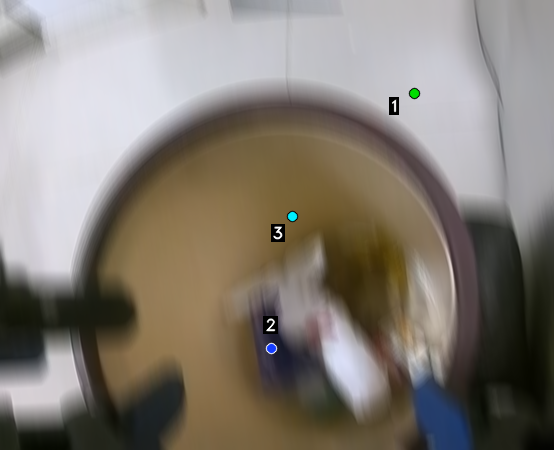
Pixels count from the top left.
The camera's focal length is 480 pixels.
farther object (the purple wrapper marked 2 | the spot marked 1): the spot marked 1
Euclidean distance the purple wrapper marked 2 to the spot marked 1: 21.3 inches
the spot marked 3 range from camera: 16.6 inches
